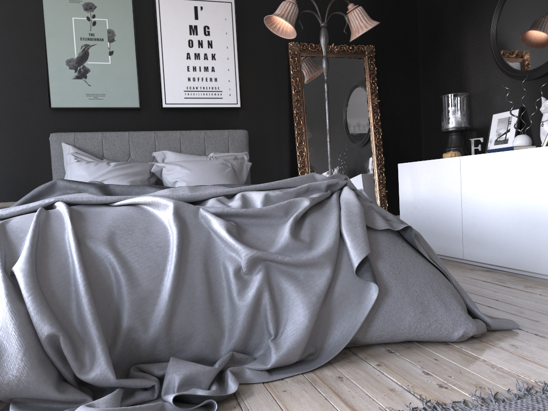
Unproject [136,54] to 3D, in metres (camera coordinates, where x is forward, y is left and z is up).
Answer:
(4.41, 1.28, 1.49)

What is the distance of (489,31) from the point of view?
432cm

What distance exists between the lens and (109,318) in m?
1.76

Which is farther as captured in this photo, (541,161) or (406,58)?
(406,58)

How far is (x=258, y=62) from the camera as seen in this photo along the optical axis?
190 inches

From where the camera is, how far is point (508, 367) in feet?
5.80

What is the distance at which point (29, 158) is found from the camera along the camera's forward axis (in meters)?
4.23

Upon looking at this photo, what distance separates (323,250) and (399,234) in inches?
20.4

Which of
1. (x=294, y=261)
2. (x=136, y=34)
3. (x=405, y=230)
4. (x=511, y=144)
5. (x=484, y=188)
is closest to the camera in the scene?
(x=294, y=261)

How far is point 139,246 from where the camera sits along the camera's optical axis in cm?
189

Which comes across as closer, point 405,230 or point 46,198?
point 405,230

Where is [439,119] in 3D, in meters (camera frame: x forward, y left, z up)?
(5.09, -1.78, 1.03)

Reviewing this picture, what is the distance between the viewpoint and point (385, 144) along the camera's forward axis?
17.3 ft

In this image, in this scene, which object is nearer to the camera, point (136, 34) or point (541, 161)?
point (541, 161)

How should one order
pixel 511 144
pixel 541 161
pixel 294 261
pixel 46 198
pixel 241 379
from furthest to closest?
pixel 511 144
pixel 541 161
pixel 46 198
pixel 294 261
pixel 241 379

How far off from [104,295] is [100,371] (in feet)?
1.00

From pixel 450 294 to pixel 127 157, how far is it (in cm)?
318

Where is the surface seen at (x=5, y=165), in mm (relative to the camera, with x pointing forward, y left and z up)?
(4172, 2365, 439)

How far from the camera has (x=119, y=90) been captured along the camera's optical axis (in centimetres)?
438

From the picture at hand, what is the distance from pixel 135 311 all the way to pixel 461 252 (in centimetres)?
298

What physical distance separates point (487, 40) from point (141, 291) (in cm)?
403

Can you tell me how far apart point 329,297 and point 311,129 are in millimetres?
3172

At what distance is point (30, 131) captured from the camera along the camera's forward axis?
422 centimetres
